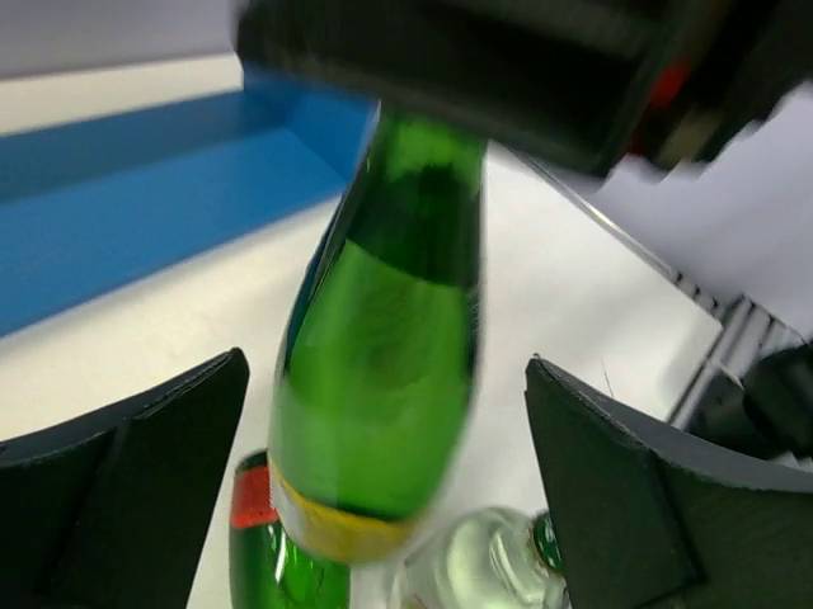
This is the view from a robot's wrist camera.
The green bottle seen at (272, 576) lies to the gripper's left.
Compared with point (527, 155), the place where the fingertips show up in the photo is lower.
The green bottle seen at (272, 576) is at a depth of 26.6 cm.
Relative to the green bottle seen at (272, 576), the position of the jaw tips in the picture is higher.
